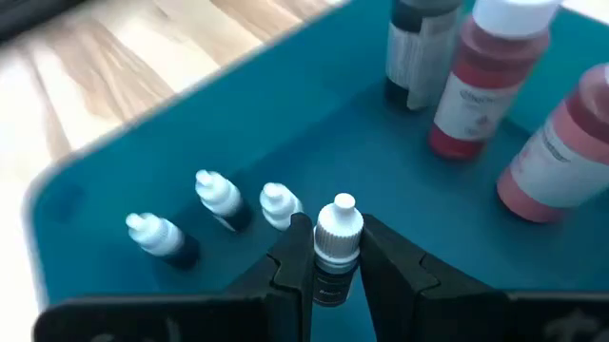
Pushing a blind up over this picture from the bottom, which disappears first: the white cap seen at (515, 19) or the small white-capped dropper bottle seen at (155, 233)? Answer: the small white-capped dropper bottle
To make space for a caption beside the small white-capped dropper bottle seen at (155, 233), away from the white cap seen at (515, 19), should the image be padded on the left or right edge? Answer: left
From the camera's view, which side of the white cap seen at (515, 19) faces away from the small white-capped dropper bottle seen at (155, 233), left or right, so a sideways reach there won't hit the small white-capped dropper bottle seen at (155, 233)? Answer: right
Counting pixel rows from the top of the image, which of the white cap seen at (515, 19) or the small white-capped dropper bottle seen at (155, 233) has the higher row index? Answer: the small white-capped dropper bottle
